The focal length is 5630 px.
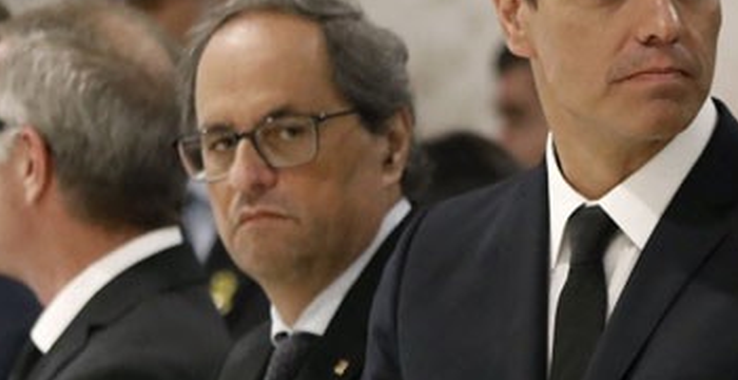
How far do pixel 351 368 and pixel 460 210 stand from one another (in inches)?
22.7

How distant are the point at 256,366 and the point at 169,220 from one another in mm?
1073

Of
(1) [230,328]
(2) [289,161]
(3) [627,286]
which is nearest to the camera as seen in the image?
(3) [627,286]

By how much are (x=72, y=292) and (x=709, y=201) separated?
2.37m

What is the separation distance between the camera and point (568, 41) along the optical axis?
7.85 metres

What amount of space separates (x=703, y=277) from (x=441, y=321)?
0.57 meters

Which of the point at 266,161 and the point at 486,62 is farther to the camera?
the point at 486,62

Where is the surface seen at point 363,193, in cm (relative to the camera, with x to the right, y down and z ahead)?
(-1, 1, 919)

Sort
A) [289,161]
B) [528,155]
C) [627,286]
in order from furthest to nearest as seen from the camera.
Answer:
[528,155], [289,161], [627,286]

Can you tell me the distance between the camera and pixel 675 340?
737 centimetres

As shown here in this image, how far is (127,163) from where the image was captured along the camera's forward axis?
9984mm

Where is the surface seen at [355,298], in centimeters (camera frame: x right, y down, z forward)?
(-2, 17, 899)

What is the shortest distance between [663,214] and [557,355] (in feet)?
0.83

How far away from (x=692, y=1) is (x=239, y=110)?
1.42 m

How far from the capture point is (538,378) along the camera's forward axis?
7592 mm

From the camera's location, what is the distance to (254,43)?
922cm

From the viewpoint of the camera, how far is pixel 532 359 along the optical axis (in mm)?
7620

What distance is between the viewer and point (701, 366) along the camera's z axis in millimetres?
7300

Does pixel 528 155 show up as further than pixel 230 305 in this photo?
Yes

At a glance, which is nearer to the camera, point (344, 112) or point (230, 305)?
point (344, 112)

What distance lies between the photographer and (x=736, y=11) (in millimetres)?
15415

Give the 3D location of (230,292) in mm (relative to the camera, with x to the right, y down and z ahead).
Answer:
(-276, 204, 11248)

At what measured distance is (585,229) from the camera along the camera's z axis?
25.4 feet
